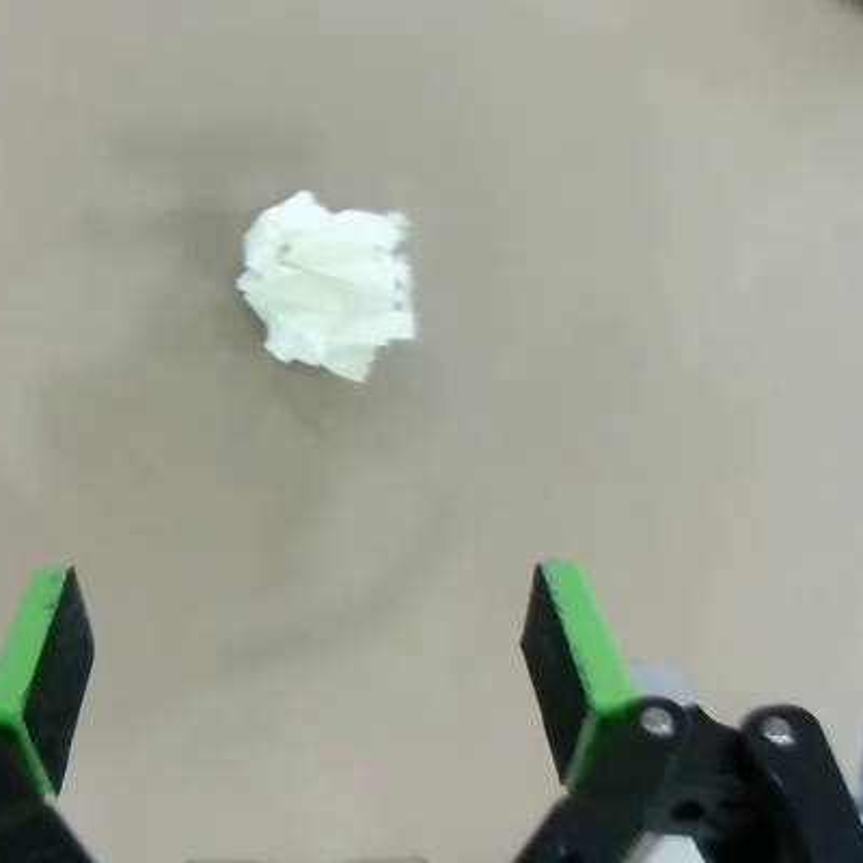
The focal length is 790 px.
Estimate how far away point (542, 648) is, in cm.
12.7
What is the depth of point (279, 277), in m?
0.29
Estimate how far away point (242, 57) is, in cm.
30.0
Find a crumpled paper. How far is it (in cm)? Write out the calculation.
Pixel: (324, 285)
Edges: (243, 265), (413, 306)
Size in the image = √((413 − 243)² + (306 − 265)²) = 175 px
True size ≈ 6.7 cm
Depth = focal length × true size / size in the image = 790 × 6.7 / 175 = 30.2 cm
